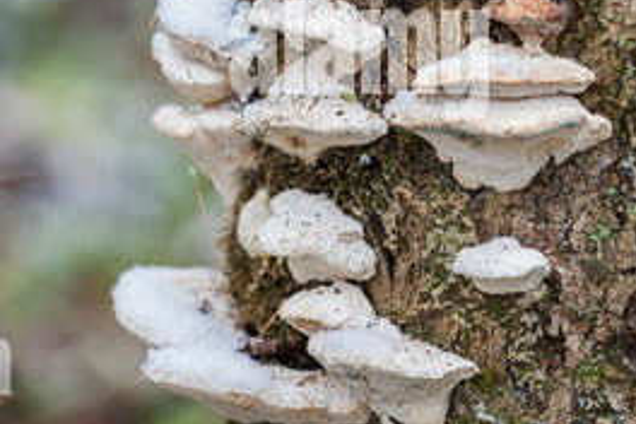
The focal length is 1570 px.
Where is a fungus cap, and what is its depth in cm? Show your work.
Position in the image: (220, 355)
Edges: (116, 287), (364, 422)
Apparent span = sqrt((364 - 116)^2 + (422 - 287)^2) = 282 px
Physical span ≈ 9.0 cm
Depth = focal length * physical span / apparent span = 1570 * 9.0 / 282 = 50.1 cm
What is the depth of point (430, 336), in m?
0.483
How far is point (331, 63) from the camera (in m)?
0.470
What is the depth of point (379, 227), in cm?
48.8
